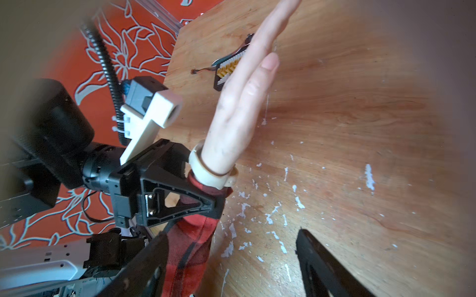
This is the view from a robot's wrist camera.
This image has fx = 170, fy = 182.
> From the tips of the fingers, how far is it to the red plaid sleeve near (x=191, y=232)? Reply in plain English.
The red plaid sleeve near (x=191, y=232) is located 12.3 centimeters from the end effector's fingertips.
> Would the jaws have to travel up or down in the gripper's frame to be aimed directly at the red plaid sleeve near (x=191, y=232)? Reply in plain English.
To aim directly at the red plaid sleeve near (x=191, y=232), the end effector must shift, in its own frame, down.
